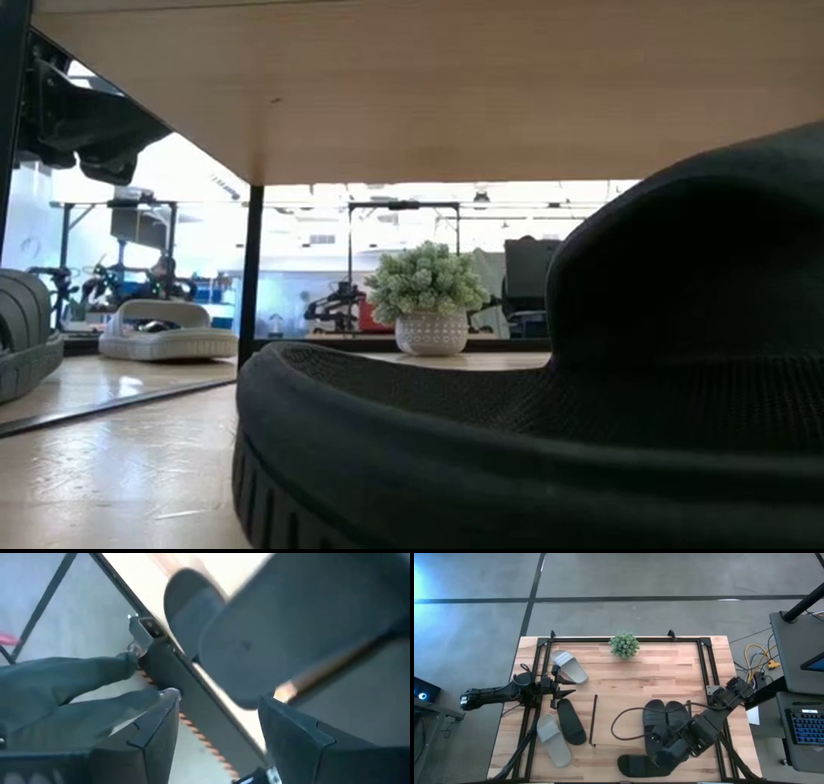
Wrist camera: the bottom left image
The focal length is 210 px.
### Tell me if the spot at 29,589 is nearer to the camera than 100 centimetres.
No.

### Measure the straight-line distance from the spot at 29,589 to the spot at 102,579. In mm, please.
690 millimetres.

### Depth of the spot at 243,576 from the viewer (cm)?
30.9 centimetres.

